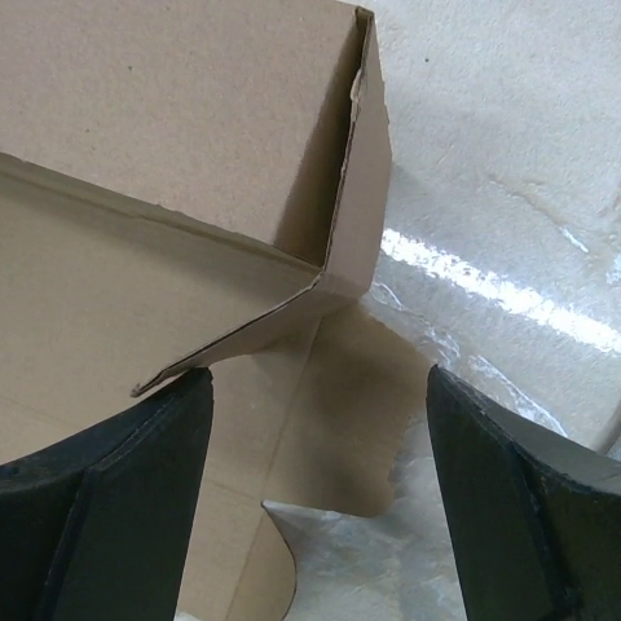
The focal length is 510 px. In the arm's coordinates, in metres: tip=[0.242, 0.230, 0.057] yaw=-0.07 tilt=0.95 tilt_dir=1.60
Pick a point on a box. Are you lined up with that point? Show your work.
Box: pixel (154, 201)
Going straight down, the gripper lands at: (335, 373)
Offset right in the image: about -0.026 m
Offset up in the image: about 0.038 m
Image right, in the arm's axes = (cos(yaw), sin(yaw)) = (cos(-0.07), sin(-0.07)) = (0.998, -0.070)
Image up, in the arm's axes = (-sin(yaw), cos(yaw)) = (0.070, 0.998)
Move = offset right * image right + offset up * image up = -0.026 * (0.998, -0.070) + 0.038 * (0.070, 0.998) = (-0.023, 0.040) m
New position = tip + move = (0.242, 0.230) + (-0.023, 0.040) = (0.219, 0.270) m
Distance to move = sqrt((-0.023)^2 + 0.040^2) = 0.046 m
Lined up (within 0.02 m)? 0.046 >= 0.02, so no
